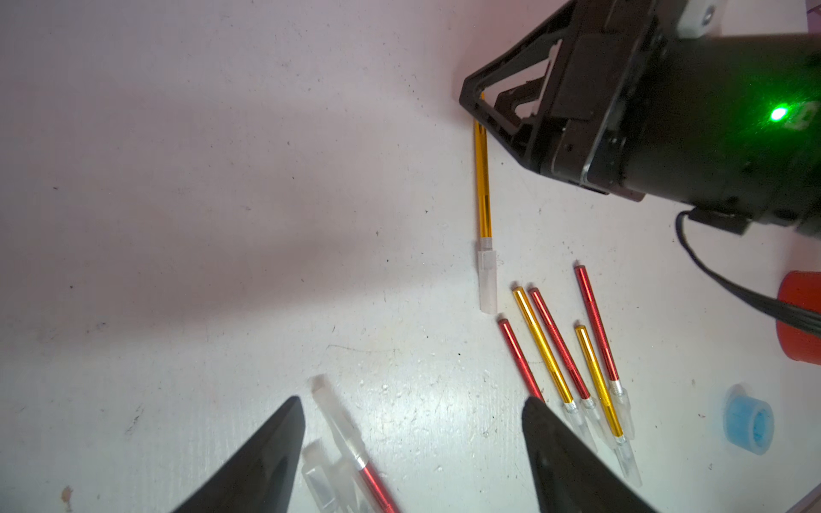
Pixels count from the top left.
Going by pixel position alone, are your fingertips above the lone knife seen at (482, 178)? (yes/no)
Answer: no
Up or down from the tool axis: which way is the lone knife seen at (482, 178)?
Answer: up
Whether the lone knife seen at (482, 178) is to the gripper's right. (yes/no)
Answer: yes
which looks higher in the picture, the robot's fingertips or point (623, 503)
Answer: the robot's fingertips
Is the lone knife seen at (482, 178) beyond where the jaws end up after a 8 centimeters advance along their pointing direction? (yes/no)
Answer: yes
